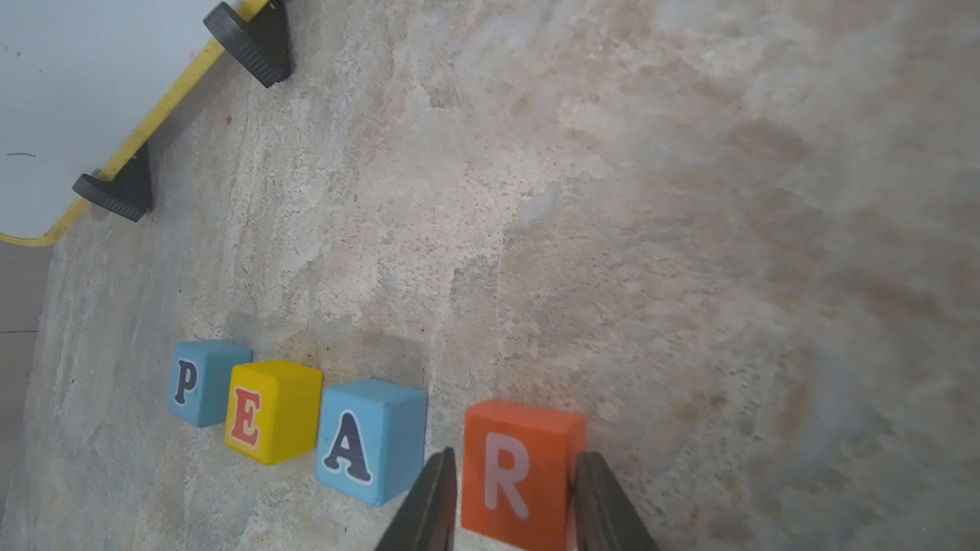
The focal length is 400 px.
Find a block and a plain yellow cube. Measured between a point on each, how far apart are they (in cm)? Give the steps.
Block: pixel (373, 413), depth ≈ 12.3 cm
Plain yellow cube: pixel (275, 389), depth ≈ 14.8 cm
Offset across the image ≈ 4.6 cm
Depth offset = 14.8 - 12.3 = 2.5 cm
Total distance = √(offset across the image² + depth offset²) = √(4.6² + 2.5²) = 5.2 cm
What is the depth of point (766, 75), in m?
0.097
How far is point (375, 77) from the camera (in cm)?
16.4
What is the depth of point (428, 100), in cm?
14.9
